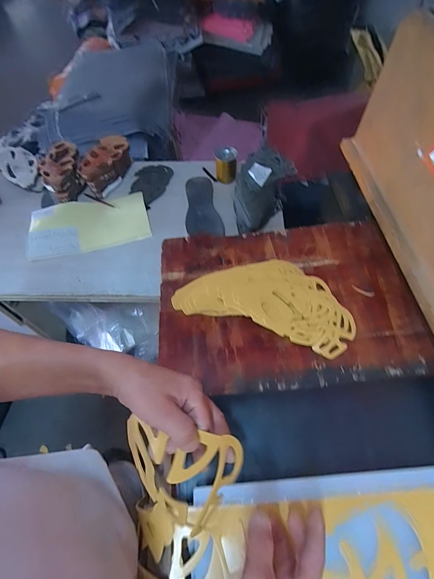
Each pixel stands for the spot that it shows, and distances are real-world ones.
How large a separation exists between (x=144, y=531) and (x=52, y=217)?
2.910ft

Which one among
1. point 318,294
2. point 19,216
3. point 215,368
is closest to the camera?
point 215,368

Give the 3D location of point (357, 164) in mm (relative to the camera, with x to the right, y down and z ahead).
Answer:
(325, -289, 689)

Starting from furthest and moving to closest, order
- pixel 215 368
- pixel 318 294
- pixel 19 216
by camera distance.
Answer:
pixel 19 216
pixel 318 294
pixel 215 368

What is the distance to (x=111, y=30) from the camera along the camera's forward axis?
75.31 inches

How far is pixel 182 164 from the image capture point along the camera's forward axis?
1.048 metres

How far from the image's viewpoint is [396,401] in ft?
1.638

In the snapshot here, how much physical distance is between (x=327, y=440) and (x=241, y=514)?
169mm

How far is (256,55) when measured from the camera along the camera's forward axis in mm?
2048

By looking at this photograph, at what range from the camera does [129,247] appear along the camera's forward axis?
0.891 meters

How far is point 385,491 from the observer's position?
0.409 metres

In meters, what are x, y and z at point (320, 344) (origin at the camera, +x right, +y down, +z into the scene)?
(0.194, 0.102, 0.557)

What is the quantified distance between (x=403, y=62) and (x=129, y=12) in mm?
1888

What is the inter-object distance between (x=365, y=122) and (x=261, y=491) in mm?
753

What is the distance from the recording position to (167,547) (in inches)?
15.36

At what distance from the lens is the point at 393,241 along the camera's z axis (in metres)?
0.583

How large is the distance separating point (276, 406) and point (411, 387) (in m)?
0.235

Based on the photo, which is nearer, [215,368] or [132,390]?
[132,390]

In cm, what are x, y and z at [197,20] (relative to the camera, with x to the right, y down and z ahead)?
(-12.1, -167.2, 184.9)

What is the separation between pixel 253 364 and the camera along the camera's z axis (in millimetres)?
549

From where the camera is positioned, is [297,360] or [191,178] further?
[191,178]

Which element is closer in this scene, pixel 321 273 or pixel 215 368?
pixel 215 368

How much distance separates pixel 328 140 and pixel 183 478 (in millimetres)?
1629
